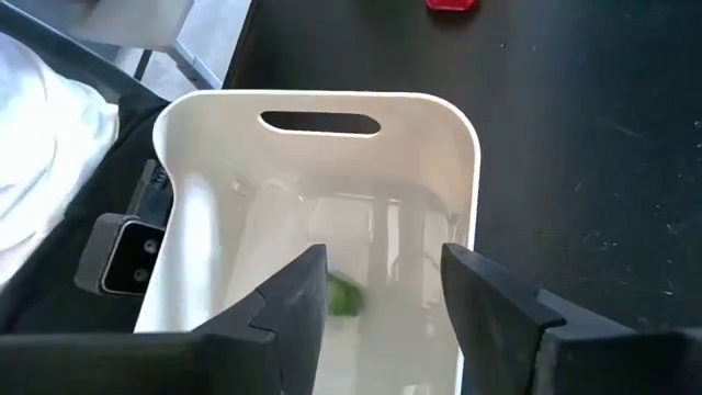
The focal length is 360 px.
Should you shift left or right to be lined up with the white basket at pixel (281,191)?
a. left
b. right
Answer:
a. left
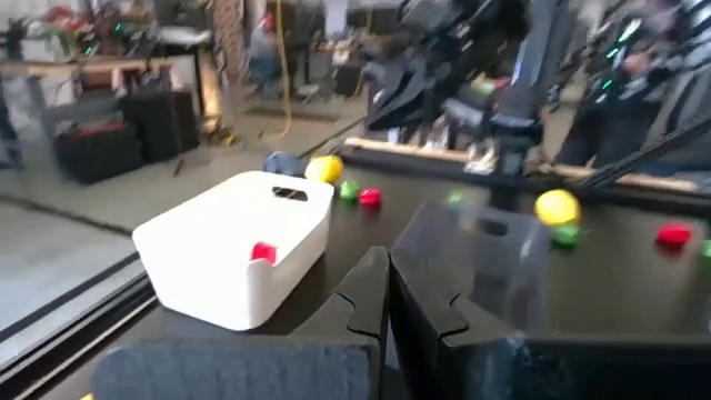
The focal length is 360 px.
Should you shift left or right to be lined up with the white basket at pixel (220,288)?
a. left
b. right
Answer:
a. left
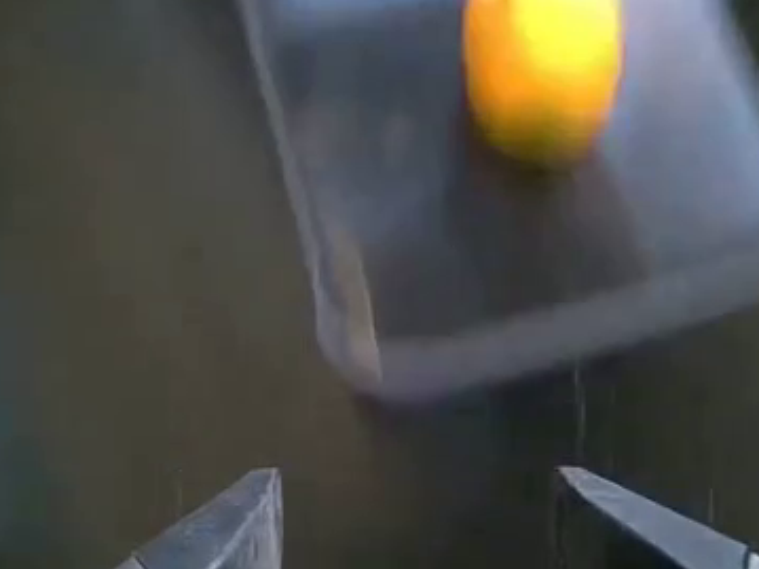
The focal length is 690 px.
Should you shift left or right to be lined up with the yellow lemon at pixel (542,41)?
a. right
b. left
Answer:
a. right
